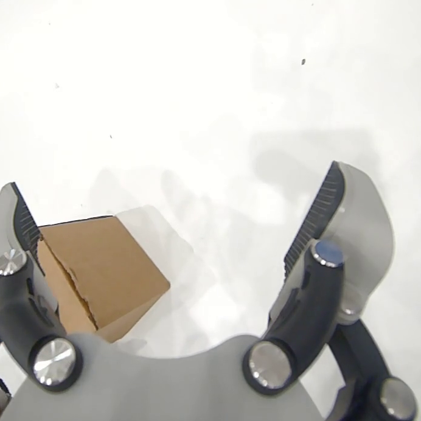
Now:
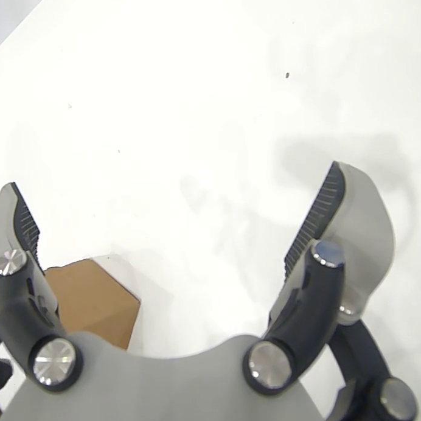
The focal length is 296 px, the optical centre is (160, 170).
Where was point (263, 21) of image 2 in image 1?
[258, 10]
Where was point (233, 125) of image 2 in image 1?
[223, 116]
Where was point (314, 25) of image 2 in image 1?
[311, 17]
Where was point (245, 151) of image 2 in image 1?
[234, 144]
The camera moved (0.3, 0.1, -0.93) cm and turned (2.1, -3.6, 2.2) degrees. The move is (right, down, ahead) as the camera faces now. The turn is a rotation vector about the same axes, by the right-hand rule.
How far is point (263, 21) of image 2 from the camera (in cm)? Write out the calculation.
Same point in image 1: (258, 10)
Lens distortion: small
With the camera's turn undone = (258, 10) rotated by (-2.1, 3.6, -2.2) degrees = (271, 16)
Disparity in x = 271 - 263 = 8 px, too small to triangulate
Depth by eye ≈ 21.7 cm
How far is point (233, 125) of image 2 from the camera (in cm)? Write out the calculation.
Same point in image 1: (223, 116)
Lens distortion: small
With the camera's turn undone = (223, 116) rotated by (-2.1, 3.6, -2.2) degrees = (240, 124)
Disparity in x = 240 - 233 = 7 px, too small to triangulate
Depth by eye ≈ 22.7 cm
